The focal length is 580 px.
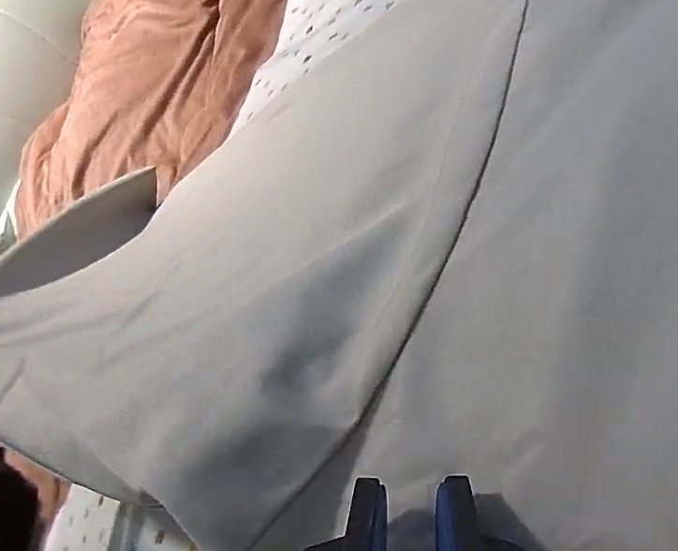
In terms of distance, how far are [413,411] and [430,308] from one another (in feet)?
0.09

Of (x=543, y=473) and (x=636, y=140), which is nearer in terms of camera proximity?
(x=543, y=473)

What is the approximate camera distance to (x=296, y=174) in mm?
252

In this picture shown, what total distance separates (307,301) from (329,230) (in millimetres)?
34

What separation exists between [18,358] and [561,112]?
21.0 centimetres

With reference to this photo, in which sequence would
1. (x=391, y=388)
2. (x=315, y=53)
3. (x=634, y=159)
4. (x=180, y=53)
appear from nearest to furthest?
(x=634, y=159)
(x=391, y=388)
(x=315, y=53)
(x=180, y=53)

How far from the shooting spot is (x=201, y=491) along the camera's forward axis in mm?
153

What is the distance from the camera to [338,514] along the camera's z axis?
135 mm

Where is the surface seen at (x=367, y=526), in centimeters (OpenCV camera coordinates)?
(0.5, 4.5, 9.7)

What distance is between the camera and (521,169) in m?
0.15

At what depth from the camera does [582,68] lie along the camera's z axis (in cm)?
15.3

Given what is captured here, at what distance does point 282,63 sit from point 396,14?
134 millimetres

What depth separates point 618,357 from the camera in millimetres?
102

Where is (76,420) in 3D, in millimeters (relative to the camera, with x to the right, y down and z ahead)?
(-92, 47, 180)

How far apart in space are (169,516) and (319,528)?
9.7 centimetres

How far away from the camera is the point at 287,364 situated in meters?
0.17

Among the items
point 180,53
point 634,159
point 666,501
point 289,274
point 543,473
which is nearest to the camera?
point 666,501

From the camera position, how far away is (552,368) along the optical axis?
11.2 centimetres

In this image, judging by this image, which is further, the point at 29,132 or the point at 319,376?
the point at 29,132

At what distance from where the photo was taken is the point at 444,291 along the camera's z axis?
0.15 meters

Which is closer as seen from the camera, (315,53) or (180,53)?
(315,53)

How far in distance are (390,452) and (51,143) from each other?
29.12 inches

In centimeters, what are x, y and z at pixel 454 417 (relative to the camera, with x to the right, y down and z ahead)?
(2.6, 3.2, 12.5)
